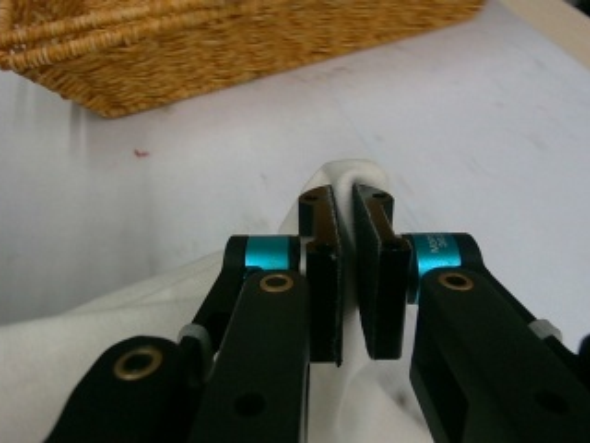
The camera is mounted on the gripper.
Query: is the wicker basket seen at (x=192, y=45) closer than 0.12 meters to the camera
Answer yes or no.
Result: no
Query: is point (x=118, y=229) closer than 0.1 meters to the camera
Answer yes or no.
Result: no
Query: is point (x=255, y=351) closer than 0.1 meters to the camera
Answer yes or no.
Result: yes
Query: is point (x=52, y=74) closer than 0.5 meters to the camera
Answer yes or no.
Result: yes
